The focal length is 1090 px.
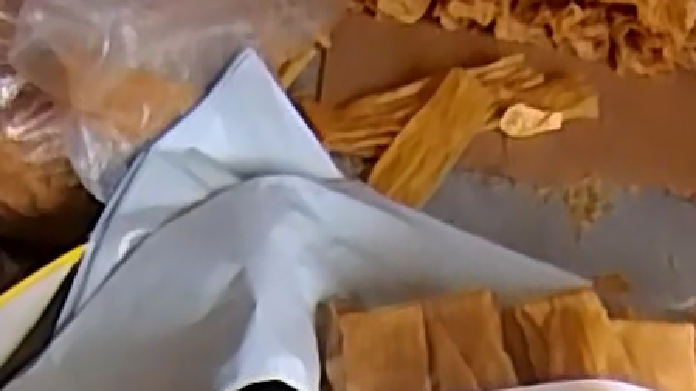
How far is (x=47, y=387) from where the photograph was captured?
850 millimetres

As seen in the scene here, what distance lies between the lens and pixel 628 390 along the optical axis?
2.846 feet

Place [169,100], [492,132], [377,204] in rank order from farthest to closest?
1. [492,132]
2. [377,204]
3. [169,100]

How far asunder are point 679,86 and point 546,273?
1.224 ft

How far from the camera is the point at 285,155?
3.525 ft

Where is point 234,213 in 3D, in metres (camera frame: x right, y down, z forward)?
(-0.100, 0.016, 0.956)

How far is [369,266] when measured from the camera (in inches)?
41.32

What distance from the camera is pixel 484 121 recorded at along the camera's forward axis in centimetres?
124.0

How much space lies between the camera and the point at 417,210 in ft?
3.698

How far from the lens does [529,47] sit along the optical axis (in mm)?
1381

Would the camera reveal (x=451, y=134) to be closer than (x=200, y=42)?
No

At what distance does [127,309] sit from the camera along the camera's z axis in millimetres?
886

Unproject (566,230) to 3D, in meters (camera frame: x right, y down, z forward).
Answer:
(0.227, 0.036, 1.153)

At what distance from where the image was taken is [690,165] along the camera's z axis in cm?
125.7

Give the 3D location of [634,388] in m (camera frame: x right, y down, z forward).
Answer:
(0.224, 0.152, 0.871)

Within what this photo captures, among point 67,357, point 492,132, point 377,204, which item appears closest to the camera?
point 67,357

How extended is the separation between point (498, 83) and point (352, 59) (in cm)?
21.1

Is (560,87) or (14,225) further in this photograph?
(560,87)

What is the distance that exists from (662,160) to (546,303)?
393 mm

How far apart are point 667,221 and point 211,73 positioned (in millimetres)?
503

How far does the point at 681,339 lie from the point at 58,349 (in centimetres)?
52.6

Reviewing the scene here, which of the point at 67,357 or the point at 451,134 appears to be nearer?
the point at 67,357

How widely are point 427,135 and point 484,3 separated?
0.728ft
